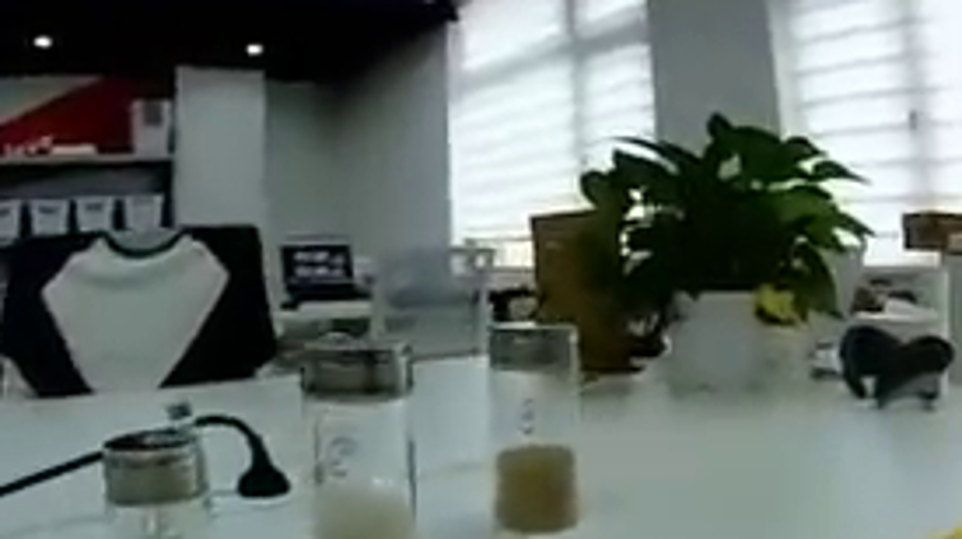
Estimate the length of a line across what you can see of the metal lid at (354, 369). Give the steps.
Actual span ≈ 5.1 cm
Endpoints: (302, 369), (411, 369)
Apparent span = 411 - 302 = 109 px
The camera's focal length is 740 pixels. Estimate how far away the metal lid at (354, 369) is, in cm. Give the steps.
Distance from the camera = focal length · actual span / apparent span = 740 · 5.1 / 109 = 34.6 cm
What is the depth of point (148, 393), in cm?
101.5
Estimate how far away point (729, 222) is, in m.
0.857
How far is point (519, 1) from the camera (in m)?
3.688
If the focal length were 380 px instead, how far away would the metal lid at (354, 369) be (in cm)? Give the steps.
Distance from the camera = focal length · actual span / apparent span = 380 · 5.1 / 109 = 17.8 cm
